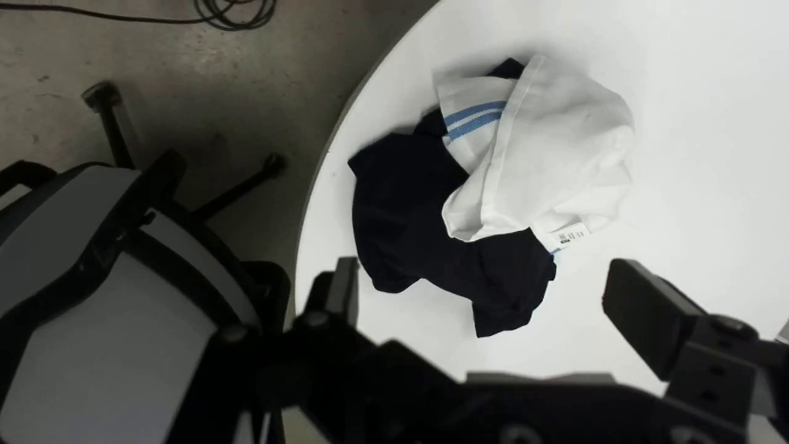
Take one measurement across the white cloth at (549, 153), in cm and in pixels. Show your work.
Real size: about 15.9 cm
Opposite edges: (448, 142), (623, 162)
Apparent size = sqrt((623 - 448)^2 + (162 - 142)^2) = 176 px
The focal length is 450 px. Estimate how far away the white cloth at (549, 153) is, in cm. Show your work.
Distance from the camera = focal length * real size / apparent size = 450 * 15.9 / 176 = 40.7 cm
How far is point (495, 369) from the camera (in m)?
0.676
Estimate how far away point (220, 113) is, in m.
1.079
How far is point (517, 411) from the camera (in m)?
0.081
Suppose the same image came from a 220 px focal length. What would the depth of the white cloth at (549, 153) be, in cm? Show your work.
Distance from the camera = focal length * real size / apparent size = 220 * 15.9 / 176 = 19.9 cm
